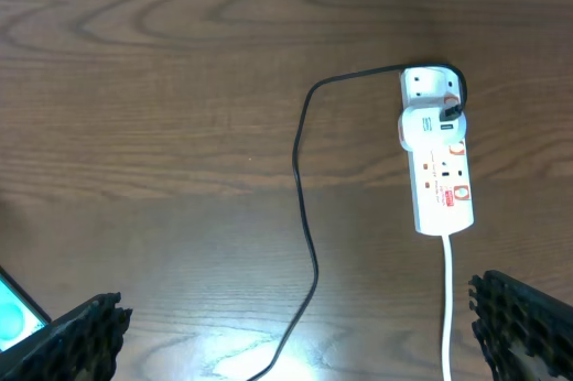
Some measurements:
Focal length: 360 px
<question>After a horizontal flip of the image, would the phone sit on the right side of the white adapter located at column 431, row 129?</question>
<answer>Yes.</answer>
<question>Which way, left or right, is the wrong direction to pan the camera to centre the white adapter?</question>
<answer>Left.</answer>
